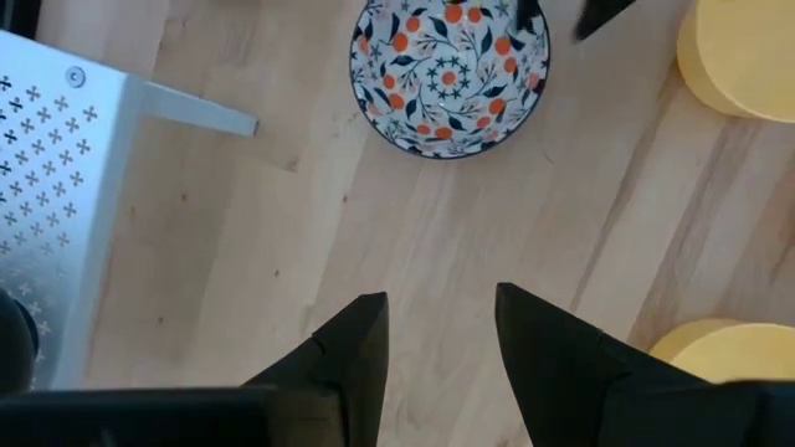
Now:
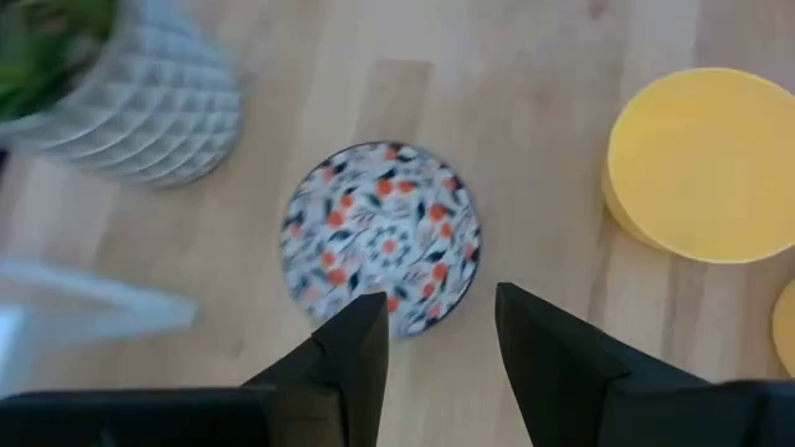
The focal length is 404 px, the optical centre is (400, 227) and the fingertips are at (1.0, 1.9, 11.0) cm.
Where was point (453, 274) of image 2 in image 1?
[511, 107]
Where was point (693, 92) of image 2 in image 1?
out of view
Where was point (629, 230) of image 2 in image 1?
[692, 87]
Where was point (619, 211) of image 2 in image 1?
[691, 63]
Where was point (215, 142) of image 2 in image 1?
out of view
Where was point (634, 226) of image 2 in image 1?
[705, 81]
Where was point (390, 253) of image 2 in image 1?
[449, 85]
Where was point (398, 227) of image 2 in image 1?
[459, 60]
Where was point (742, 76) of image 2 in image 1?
out of view
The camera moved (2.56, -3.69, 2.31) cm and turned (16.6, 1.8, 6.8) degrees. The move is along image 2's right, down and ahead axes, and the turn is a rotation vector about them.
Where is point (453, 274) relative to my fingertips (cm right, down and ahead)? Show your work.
Same point in image 1: (511, 107)
Lens distortion: small
Without the rotation = (511, 107) rotated by (-16.6, -1.8, -6.8) degrees = (485, 217)
Shift in y = 217 - 274 = -57 px
Pixels from centre = 217 - 227 = -10 px
Depth = (focal length * move down - pixels from centre * move ahead) / shift = (404 * (-3.69) - (-10) * 2.31) / (-57) = (-1490.76 - (-23.1)) / (-57) = -1467.66 / (-57) = 25.7 cm
Right of the camera = (x - centre x) * depth / focal length = (453 - 400) * 25.7 / 404 = 3.4 cm
Down from the camera = (y - centre y) * depth / focal length = (274 - 227) * 25.7 / 404 = 3.0 cm
From the fingertips = (right, down, depth) - fingertips = (3.4, 3.0, 25.7) - (1.0, 1.9, 11.0) = (2.4, 1.1, 14.7) cm
Between the fingers? no
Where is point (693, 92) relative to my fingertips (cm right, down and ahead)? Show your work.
Same point in image 1: out of view, so can't triangulate
Estimated depth ~ 25.2 cm
Right of the camera ~ 18.6 cm
Down from the camera ~ -8.6 cm
From the fingertips = (right, down, depth) - fingertips = (18.6, -8.6, 25.2) - (1.0, 1.9, 11.0) = (17.6, -10.5, 14.2) cm
Between the fingers? no
